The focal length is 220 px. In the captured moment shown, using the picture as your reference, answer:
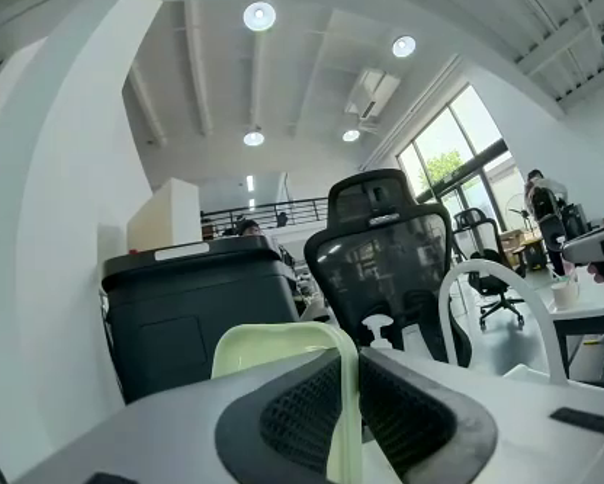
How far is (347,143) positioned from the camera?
25.310ft

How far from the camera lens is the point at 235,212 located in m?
6.76

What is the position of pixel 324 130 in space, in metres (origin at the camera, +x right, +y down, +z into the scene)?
(0.689, -3.957, 7.256)

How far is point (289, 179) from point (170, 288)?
7.10m

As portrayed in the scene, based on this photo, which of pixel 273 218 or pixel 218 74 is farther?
pixel 273 218

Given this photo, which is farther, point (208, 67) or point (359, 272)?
point (208, 67)

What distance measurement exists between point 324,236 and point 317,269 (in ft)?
0.37

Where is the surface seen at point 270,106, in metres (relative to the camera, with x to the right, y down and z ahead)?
(-1.071, -4.095, 6.189)

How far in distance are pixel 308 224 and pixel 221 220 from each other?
268.0cm

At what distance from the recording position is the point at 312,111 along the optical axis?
21.045 ft

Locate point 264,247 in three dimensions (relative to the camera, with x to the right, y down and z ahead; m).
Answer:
(-0.105, 0.016, 0.625)

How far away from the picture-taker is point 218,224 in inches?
258.48

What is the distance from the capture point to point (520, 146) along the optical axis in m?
2.81

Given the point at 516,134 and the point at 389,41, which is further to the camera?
the point at 389,41

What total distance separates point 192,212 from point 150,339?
1.44m

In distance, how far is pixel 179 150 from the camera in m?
6.42

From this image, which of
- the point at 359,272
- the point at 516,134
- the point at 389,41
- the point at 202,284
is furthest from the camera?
the point at 389,41

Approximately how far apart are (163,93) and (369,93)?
5416 millimetres

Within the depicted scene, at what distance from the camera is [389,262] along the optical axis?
68.3 centimetres

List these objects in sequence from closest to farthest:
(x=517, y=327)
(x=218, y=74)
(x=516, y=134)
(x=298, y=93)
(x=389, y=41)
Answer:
1. (x=517, y=327)
2. (x=516, y=134)
3. (x=389, y=41)
4. (x=218, y=74)
5. (x=298, y=93)

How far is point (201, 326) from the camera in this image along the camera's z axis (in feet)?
1.75

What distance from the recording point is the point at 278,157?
719.7cm

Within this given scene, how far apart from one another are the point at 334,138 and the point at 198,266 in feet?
26.63
